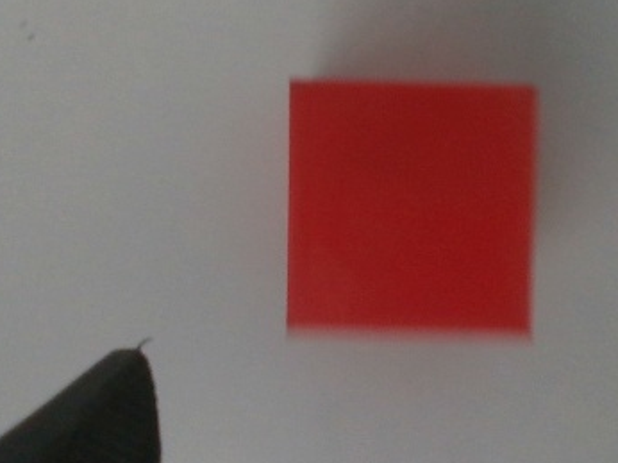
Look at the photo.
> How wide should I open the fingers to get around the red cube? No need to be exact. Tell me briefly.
A gripper closing on the red cube needs an opening of about 0.05 meters.
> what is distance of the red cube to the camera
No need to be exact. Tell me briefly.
From where the picture was taken, the red cube is about 0.16 meters away.
